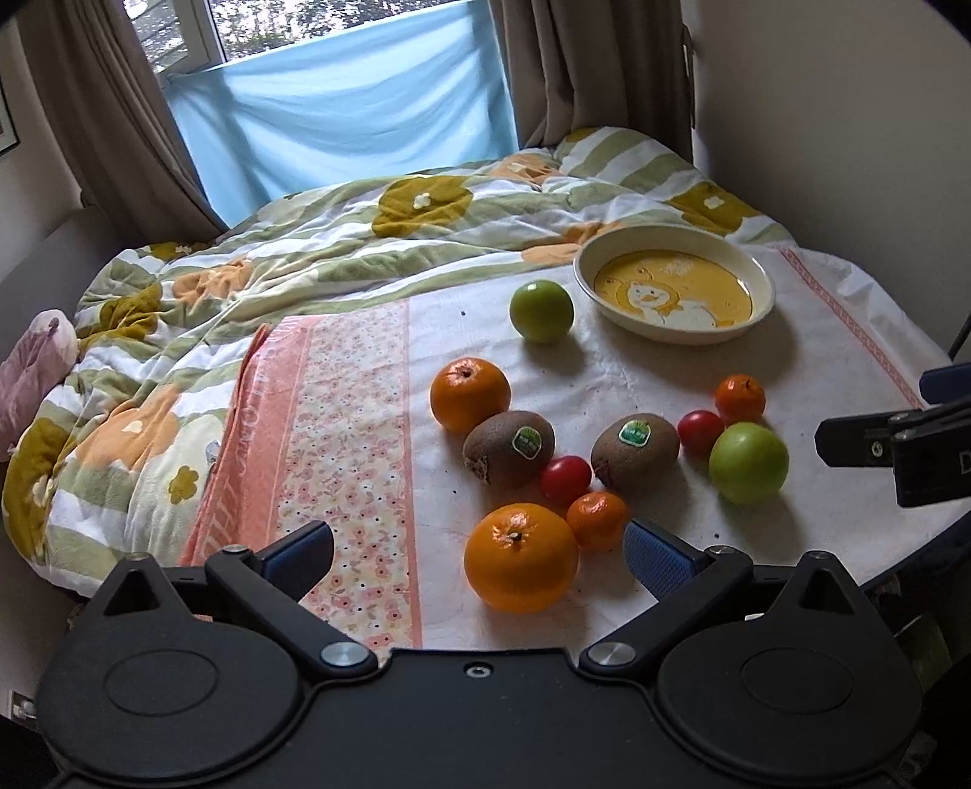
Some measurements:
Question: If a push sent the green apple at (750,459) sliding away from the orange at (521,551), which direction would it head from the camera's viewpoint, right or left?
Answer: Right

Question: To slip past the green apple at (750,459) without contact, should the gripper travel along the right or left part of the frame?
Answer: Left

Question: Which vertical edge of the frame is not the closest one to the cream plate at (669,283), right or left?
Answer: Left

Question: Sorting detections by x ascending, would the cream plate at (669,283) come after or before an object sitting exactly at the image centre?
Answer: After

